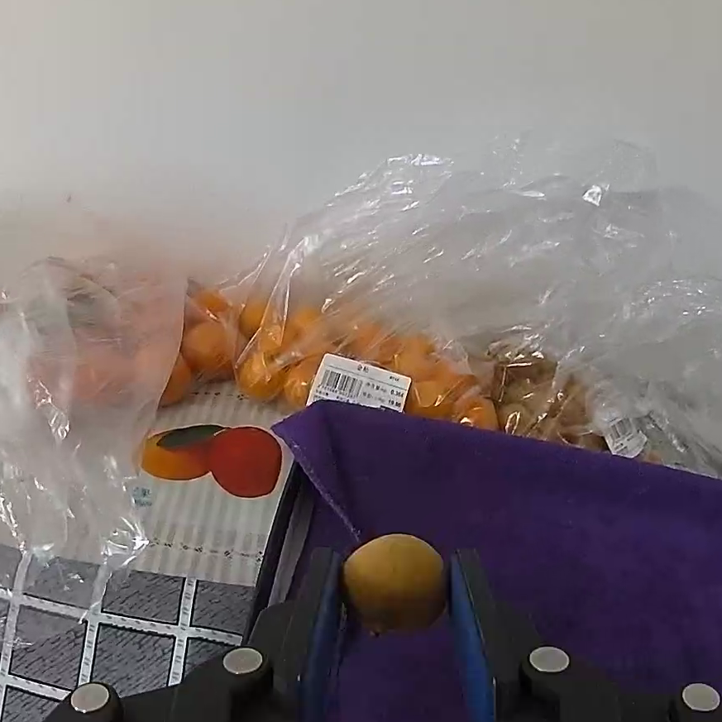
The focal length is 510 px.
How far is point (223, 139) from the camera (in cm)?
29.2
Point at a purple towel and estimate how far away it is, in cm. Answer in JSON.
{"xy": [567, 523], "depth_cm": 28.3}
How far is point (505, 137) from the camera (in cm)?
30.1
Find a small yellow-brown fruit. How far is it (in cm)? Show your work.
Position in the image: (394, 578)
Edge pixels: (390, 534), (401, 631)
Apparent span = √((401 − 390)² + (631 − 534)²) = 98 px
Physical span ≈ 2.3 cm
Distance from the camera = focal length × physical span ÷ apparent span = 510 × 2.3 ÷ 98 = 12.0 cm
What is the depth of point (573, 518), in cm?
28.5
